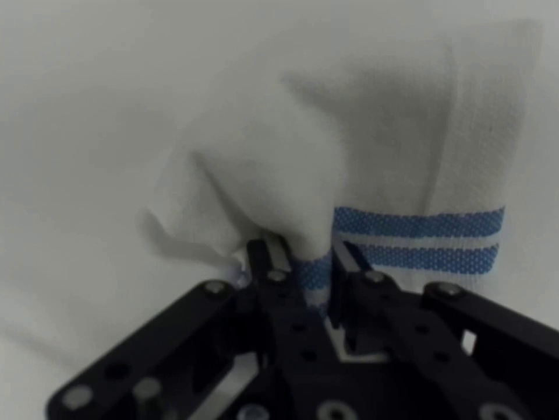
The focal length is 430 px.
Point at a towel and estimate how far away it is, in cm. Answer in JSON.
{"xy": [354, 136], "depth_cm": 15.4}
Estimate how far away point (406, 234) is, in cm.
16.0
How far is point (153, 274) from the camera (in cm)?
17.8
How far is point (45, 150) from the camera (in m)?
0.161
